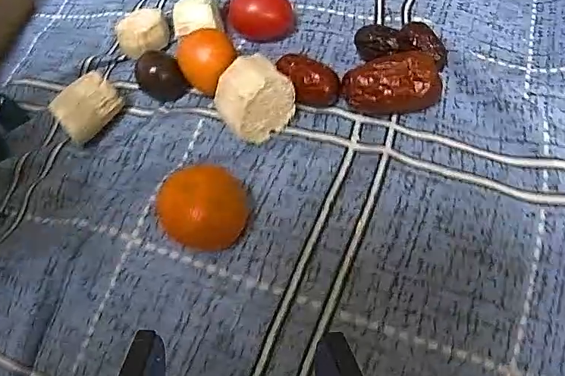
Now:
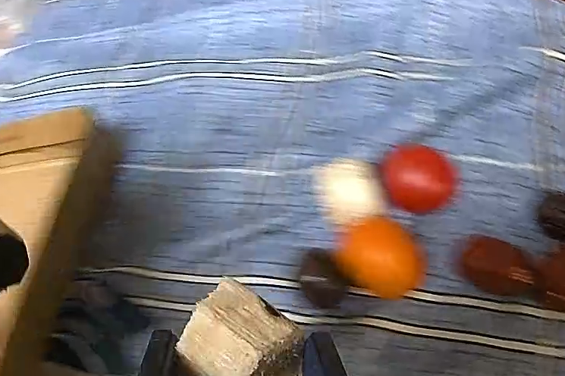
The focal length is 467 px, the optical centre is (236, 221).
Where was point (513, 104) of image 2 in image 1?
out of view
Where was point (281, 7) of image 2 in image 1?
out of view
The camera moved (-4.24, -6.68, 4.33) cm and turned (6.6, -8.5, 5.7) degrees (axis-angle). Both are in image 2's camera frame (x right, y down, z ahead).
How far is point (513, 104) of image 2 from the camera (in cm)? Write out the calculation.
Match in image 1: out of view, so can't triangulate
Depth by eye ≈ 20.0 cm
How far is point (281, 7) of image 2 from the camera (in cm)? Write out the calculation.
Match in image 1: out of view, so can't triangulate
Depth by eye ≈ 30.6 cm
